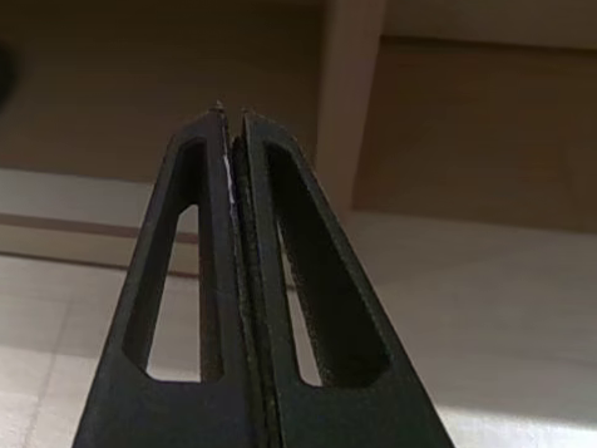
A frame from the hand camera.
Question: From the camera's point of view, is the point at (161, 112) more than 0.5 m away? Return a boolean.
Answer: true

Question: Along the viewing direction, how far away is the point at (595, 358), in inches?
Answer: 37.2 in or so.

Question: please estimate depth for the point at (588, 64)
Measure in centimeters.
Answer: Around 130.7 cm.

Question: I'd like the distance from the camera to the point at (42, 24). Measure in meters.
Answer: It's about 1.169 m away.

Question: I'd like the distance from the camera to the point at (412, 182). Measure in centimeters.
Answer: Roughly 110.6 cm.

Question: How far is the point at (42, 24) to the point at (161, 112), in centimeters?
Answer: approx 27.9 cm

